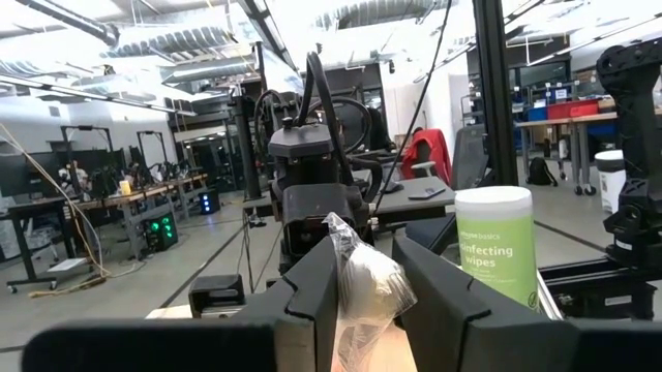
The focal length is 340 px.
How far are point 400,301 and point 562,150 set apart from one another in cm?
617.3

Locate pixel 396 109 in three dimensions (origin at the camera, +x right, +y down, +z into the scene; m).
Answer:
(1.110, -1.419, 5.913)

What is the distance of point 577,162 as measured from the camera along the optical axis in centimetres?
438.3

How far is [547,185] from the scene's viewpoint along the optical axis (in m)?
5.222

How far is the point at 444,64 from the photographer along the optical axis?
5.327 meters

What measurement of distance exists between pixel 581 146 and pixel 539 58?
7.006 feet

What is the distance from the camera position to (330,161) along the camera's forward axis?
282mm

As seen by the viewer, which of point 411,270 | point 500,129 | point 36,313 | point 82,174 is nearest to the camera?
point 411,270

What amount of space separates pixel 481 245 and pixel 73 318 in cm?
366.6

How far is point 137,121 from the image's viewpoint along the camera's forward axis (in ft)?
19.113

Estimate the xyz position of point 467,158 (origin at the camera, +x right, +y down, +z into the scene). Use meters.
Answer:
(0.894, -0.206, 2.245)

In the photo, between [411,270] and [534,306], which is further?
[534,306]

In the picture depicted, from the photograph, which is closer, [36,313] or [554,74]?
[36,313]

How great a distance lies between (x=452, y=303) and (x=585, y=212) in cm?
461.9

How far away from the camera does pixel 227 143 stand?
616.3cm

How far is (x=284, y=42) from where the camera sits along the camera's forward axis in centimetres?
489.8

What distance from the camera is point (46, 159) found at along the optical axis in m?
3.942

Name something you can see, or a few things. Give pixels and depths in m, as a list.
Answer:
- pale green label (494, 251): 0.474 m
